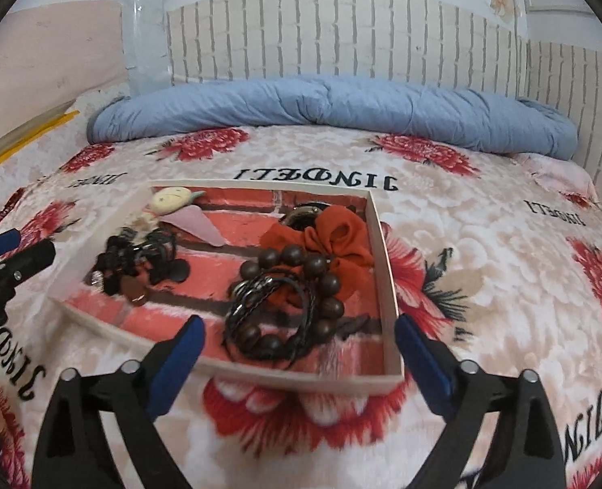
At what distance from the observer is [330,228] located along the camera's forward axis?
194mm

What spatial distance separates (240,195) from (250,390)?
246 mm

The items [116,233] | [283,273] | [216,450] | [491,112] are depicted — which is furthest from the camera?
[491,112]

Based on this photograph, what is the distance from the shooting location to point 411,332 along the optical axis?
9.3 centimetres

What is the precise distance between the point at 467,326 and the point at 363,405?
122 millimetres

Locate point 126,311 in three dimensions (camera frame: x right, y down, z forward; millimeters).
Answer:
(-163, 62, 186)

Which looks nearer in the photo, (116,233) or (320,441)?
(320,441)

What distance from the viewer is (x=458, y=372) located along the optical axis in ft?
0.209

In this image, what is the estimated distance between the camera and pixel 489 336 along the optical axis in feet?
0.556

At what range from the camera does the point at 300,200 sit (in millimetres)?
318

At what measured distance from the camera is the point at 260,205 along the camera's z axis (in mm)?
324

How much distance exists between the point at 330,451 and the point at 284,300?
0.391 feet

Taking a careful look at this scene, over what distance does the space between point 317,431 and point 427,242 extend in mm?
237

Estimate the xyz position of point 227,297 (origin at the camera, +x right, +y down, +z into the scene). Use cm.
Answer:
(-6.4, 4.6, 20.8)

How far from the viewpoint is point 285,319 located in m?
0.194

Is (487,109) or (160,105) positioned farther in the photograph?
(160,105)

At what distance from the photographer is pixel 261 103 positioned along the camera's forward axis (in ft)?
2.090

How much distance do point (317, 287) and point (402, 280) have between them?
0.320 feet

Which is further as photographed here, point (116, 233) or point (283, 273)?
point (116, 233)

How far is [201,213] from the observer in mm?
275

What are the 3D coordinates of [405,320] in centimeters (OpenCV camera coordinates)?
(4.7, 3.4, 10.2)

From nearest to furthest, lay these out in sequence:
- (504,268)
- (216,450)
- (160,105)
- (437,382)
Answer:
1. (437,382)
2. (216,450)
3. (504,268)
4. (160,105)

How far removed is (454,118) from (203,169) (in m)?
0.688
